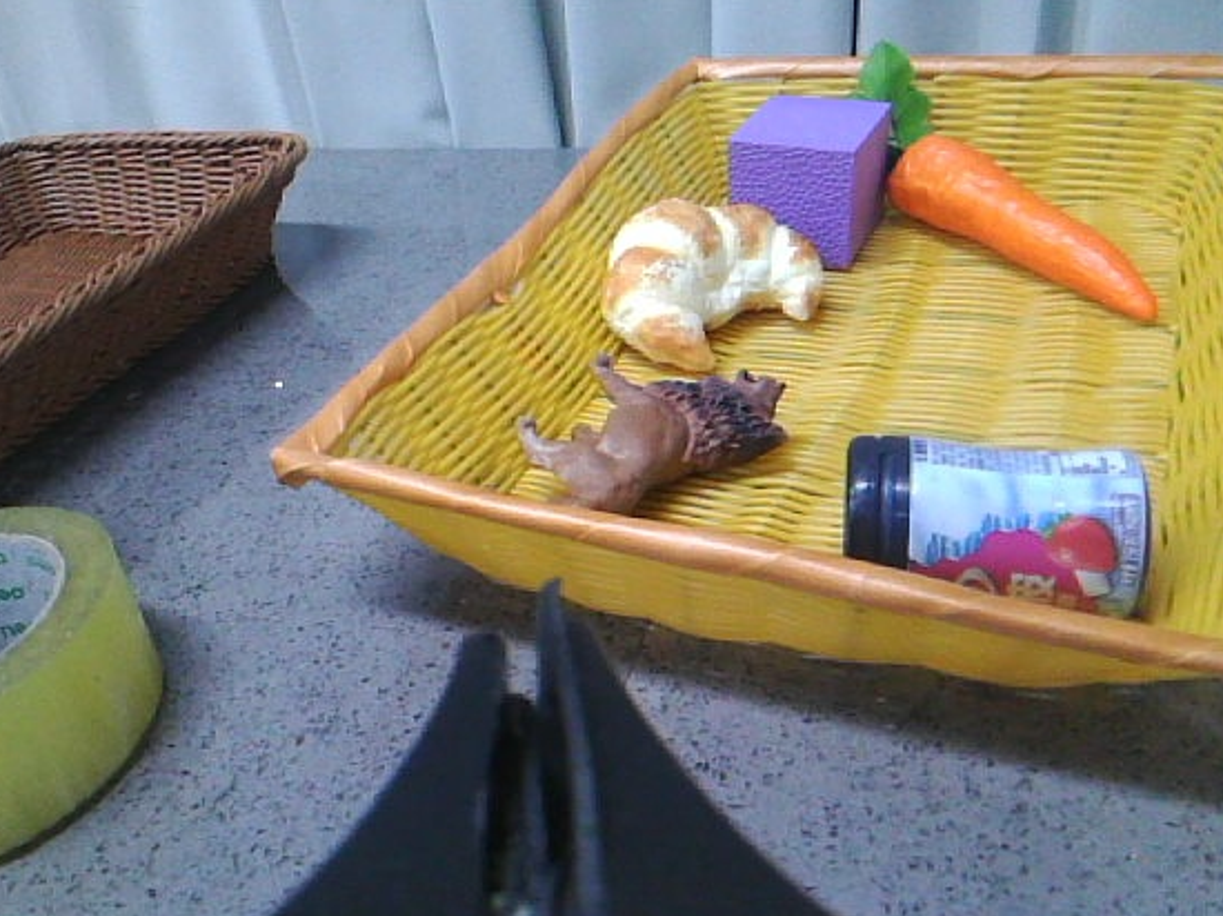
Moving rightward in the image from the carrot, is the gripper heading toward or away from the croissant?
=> Away from.
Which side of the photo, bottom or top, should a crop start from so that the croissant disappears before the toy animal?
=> Top.
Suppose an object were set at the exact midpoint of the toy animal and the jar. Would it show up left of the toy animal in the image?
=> No.
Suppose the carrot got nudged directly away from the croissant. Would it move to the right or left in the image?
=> Right.
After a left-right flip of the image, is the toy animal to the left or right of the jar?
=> Right.
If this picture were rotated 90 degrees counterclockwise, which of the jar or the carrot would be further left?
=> The carrot.
